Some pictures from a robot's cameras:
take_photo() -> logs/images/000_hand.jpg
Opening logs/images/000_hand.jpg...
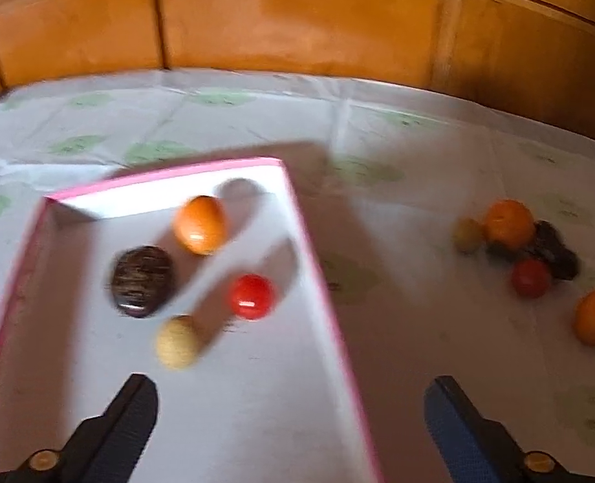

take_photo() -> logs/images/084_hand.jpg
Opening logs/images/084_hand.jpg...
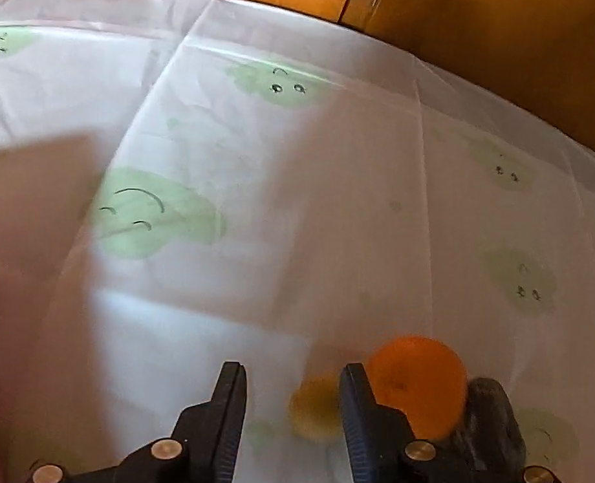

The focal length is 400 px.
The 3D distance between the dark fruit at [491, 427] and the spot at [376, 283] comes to 0.083m.
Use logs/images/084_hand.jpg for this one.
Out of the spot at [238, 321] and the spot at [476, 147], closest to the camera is the spot at [238, 321].
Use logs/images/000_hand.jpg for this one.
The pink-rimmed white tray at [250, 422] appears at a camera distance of 0.178m.
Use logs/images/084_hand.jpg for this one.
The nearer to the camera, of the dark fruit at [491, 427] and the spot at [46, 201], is the dark fruit at [491, 427].
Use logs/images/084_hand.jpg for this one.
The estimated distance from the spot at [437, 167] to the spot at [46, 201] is 0.216m.
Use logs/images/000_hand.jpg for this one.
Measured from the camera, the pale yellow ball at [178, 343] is 0.185m away.
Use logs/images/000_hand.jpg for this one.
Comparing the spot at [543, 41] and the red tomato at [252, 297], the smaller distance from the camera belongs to the red tomato at [252, 297].
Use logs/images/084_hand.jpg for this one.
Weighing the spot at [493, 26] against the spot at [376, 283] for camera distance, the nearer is the spot at [376, 283].
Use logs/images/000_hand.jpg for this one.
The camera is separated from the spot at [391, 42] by 0.452m.
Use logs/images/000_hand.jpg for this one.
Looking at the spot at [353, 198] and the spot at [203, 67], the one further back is the spot at [203, 67].
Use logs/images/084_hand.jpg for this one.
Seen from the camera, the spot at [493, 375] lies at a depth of 0.176m.
